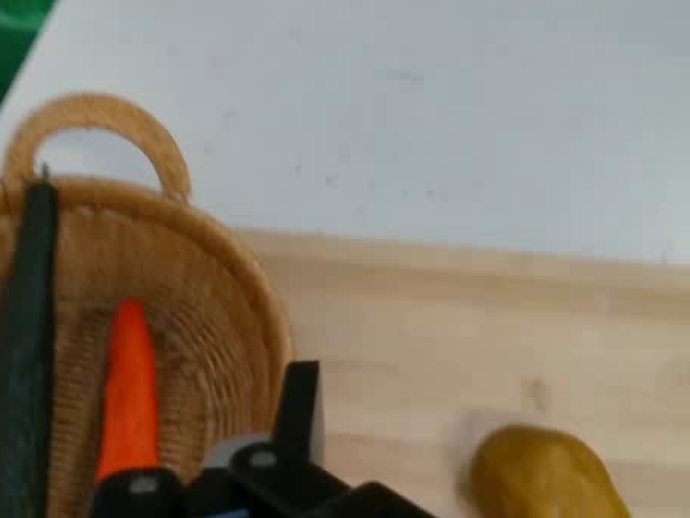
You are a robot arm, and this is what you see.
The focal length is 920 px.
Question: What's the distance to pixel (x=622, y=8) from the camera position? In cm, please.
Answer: Maybe 74.5 cm.

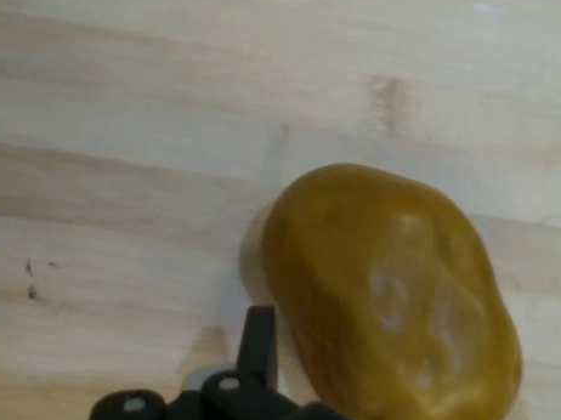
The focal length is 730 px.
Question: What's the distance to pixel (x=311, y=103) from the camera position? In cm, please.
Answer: Maybe 26.3 cm.

